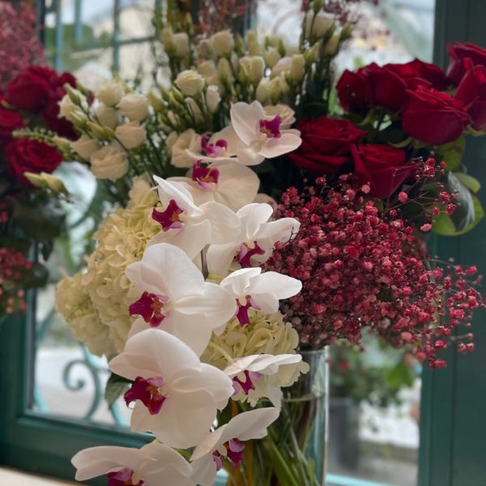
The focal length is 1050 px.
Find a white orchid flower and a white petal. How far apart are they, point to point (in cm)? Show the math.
White orchid flower: pixel (170, 387), depth ≈ 95.0 cm
White petal: pixel (154, 356), depth ≈ 93.4 cm
Difference across the image ≈ 3.3 cm
Depth difference = 95.0 − 93.4 = 1.6 cm
Total distance = √(difference across the image² + depth difference²) = √(3.3² + 1.6²) = 3.7 cm
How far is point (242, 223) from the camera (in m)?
1.026
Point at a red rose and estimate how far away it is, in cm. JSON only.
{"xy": [325, 144], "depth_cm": 110.4}
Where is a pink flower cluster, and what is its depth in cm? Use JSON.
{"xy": [368, 274], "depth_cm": 102.6}
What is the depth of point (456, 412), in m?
1.276
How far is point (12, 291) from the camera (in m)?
1.492
